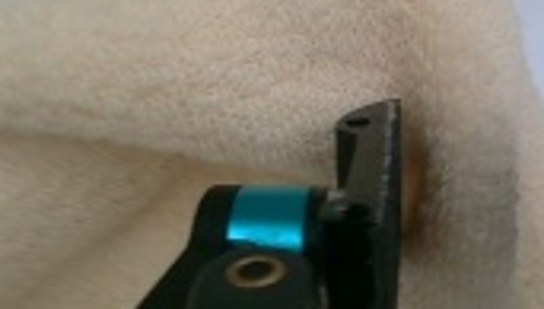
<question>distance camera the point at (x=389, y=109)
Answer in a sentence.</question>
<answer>In camera coordinates, the point at (x=389, y=109) has a depth of 109 mm.</answer>
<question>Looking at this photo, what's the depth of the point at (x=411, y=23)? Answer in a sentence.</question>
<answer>The point at (x=411, y=23) has a depth from the camera of 121 mm.</answer>
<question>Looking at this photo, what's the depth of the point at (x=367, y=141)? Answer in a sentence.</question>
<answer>The camera is separated from the point at (x=367, y=141) by 95 mm.</answer>
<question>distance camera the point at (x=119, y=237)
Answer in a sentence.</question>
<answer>The z-distance from the camera to the point at (x=119, y=237) is 161 mm.</answer>
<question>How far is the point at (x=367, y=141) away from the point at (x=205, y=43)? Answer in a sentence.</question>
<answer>The point at (x=205, y=43) lies at a distance from the point at (x=367, y=141) of about 47 mm.</answer>
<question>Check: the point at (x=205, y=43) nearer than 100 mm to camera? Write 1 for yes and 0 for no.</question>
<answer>0</answer>
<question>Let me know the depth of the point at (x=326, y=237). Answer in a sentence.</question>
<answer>The point at (x=326, y=237) is at a depth of 79 mm.</answer>
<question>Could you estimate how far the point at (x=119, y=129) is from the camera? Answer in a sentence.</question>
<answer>From the lens, the point at (x=119, y=129) is about 137 mm away.</answer>
